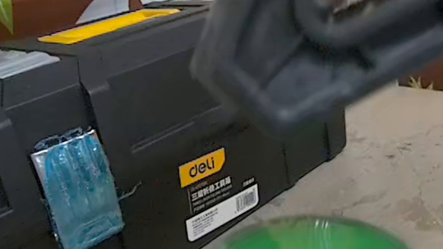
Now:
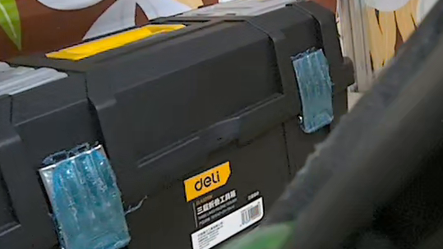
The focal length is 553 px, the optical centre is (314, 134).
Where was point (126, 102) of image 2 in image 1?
[119, 86]
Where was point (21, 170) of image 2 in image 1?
[13, 155]
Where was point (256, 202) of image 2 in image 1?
[252, 189]
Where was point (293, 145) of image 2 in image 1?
[289, 133]
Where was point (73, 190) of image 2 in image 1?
[66, 175]
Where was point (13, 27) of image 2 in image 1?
[4, 10]
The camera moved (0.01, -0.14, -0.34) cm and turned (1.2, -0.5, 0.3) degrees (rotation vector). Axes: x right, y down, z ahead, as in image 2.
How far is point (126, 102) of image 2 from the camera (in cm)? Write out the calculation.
Match in image 1: (119, 86)
Lens distortion: small
Without the rotation = (119, 86) rotated by (-1.2, 0.5, -0.3) degrees = (124, 99)
Shift in y = 99 − 102 = -3 px, too small to triangulate
Estimated depth ≈ 40.7 cm
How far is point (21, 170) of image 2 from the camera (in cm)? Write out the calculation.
Match in image 1: (13, 155)
Lens distortion: small
Without the rotation = (13, 155) rotated by (-1.2, 0.5, -0.3) degrees = (19, 168)
Shift in x = 19 − 21 = -2 px, too small to triangulate
Estimated depth ≈ 35.2 cm
